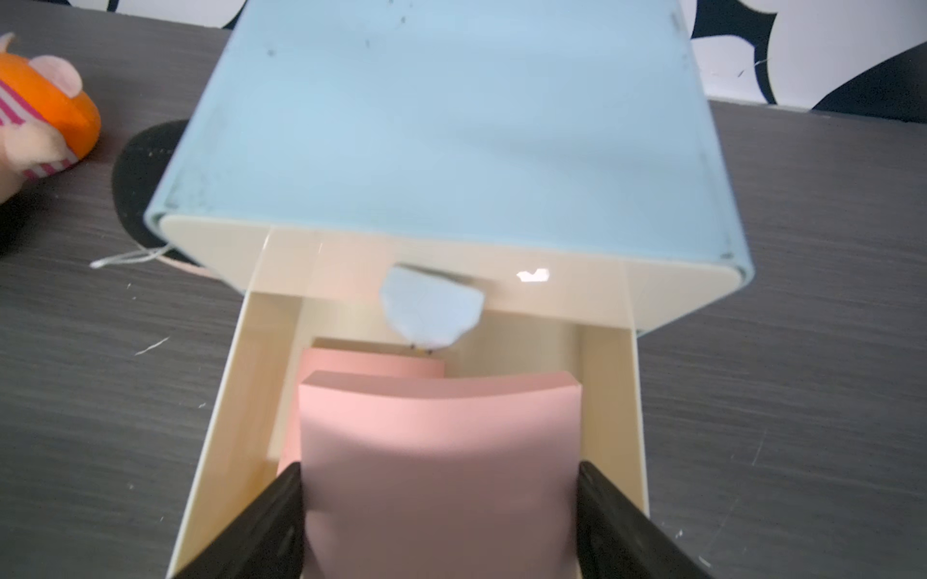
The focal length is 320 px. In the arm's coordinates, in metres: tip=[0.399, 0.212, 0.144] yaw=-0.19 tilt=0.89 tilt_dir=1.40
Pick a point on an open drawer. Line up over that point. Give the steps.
Open drawer: at (236, 401)
Spot straight below the gripper: (454, 462)
Error right in the picture ≈ -0.088 m
Error up in the picture ≈ 0.023 m
Picture right, in the arm's axes = (cos(yaw), sin(yaw)) = (cos(-0.19), sin(-0.19)) = (0.982, -0.189)
Picture up, in the arm's axes = (-sin(yaw), cos(yaw)) = (0.189, 0.982)
Move = error right × picture right + error up × picture up = -0.088 × (0.982, -0.189) + 0.023 × (0.189, 0.982) = (-0.082, 0.039) m
New position = tip + move = (0.399, 0.212) + (-0.082, 0.039) = (0.317, 0.251) m
Length of the move = √((-0.082)² + 0.039²) = 0.091 m
Lined up before moving (within 0.02 m)? 0.091 ≥ 0.02, so no
